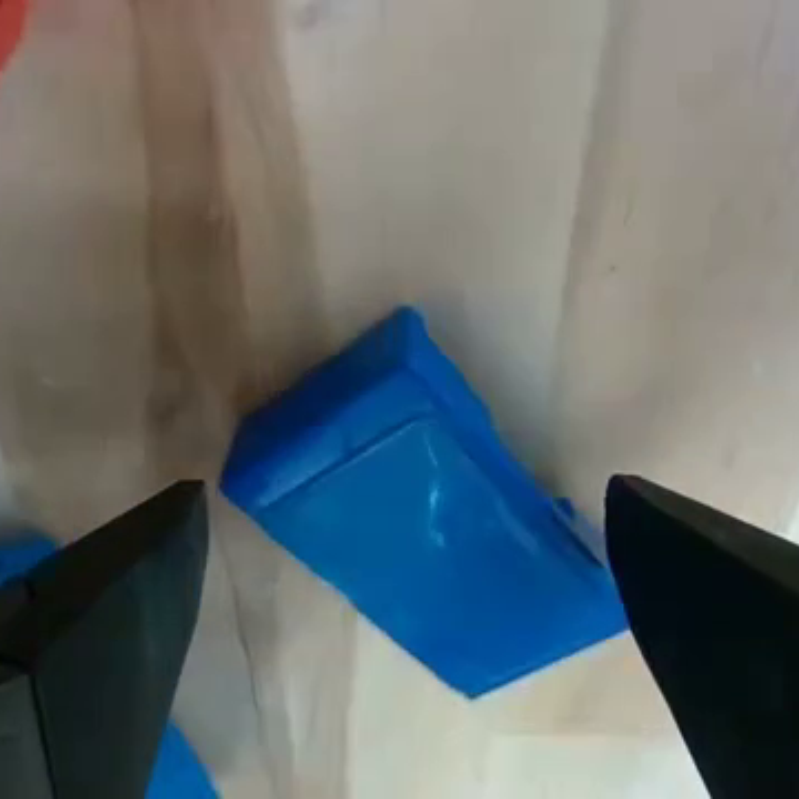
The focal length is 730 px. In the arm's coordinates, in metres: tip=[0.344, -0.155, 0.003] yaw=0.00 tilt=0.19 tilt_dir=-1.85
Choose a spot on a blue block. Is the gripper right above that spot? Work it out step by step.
Blue block: pixel (422, 529)
Spot straight below the gripper: (423, 516)
Offset right in the image ≈ 0.000 m
Offset up in the image ≈ 0.001 m
Image right, in the arm's axes = (cos(yaw), sin(yaw)) = (cos(0.00), sin(0.00)) = (1.000, 0.000)
Image up, in the arm's axes = (-sin(yaw), cos(yaw)) = (0.000, 1.000)
Move = offset right × image right + offset up × image up = 0.000 × (1.000, 0.000) + 0.001 × (0.000, 1.000) = (0.000, 0.001) m
Target = tip + move = (0.344, -0.155) + (0.000, 0.001) = (0.344, -0.154) m
Length of the move = √(0.000² + 0.001²) = 0.001 m
Lined up (within 0.02 m)? 0.001 < 0.02, so yes
